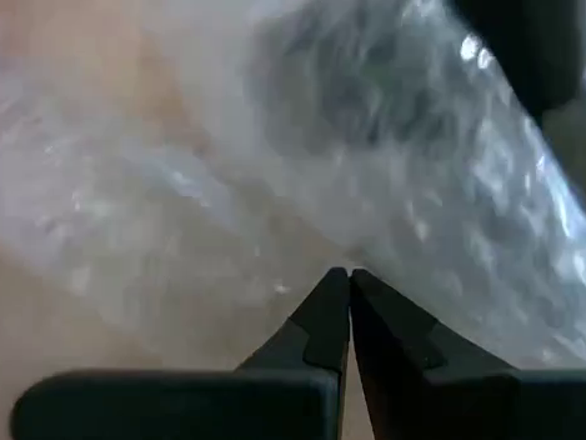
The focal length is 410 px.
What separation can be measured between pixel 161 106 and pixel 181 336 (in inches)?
2.61

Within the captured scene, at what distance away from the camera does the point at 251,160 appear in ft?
0.417

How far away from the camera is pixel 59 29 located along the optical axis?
4.60 inches

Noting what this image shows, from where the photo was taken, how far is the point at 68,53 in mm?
116

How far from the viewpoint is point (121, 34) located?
4.82 inches

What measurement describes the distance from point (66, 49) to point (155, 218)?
0.174ft

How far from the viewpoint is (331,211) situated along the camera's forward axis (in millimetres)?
127

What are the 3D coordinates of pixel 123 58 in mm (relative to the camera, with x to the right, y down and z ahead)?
(-49, -47, 121)

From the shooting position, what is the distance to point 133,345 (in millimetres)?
100

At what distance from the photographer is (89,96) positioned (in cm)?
11.6

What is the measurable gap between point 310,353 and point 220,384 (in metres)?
0.029

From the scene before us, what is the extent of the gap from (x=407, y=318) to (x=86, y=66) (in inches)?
4.28

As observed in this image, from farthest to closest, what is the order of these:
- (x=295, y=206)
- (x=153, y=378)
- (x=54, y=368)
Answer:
(x=295, y=206) > (x=54, y=368) > (x=153, y=378)

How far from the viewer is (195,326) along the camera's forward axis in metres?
0.106

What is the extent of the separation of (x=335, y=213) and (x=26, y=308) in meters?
0.083

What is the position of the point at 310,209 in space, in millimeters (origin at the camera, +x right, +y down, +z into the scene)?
(6, -3, 127)

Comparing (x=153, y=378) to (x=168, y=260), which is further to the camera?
(x=168, y=260)

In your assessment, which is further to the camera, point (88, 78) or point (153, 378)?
point (88, 78)

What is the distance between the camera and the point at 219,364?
0.347 ft

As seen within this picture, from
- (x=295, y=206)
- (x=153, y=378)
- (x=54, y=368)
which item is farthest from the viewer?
(x=295, y=206)

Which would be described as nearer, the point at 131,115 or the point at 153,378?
the point at 153,378

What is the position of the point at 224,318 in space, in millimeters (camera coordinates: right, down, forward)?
(-18, 26, 109)

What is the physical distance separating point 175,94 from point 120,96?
1.5 cm
